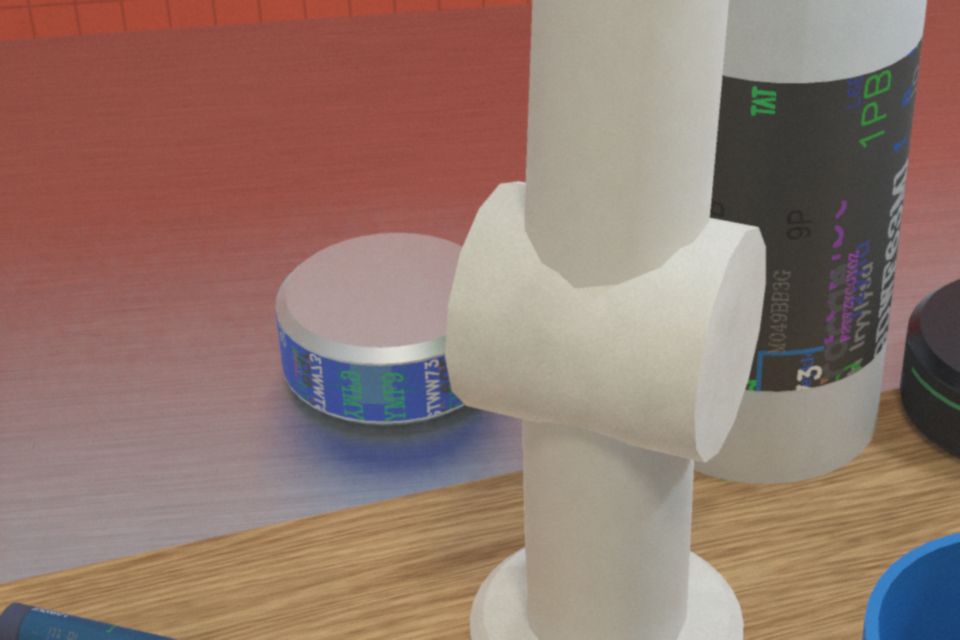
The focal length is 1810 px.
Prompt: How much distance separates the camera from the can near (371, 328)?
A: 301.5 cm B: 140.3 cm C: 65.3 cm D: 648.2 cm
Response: C: 65.3 cm

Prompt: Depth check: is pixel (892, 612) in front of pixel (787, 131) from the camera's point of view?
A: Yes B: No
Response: A: Yes

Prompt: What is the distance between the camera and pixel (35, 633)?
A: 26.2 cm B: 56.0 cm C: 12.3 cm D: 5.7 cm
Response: B: 56.0 cm

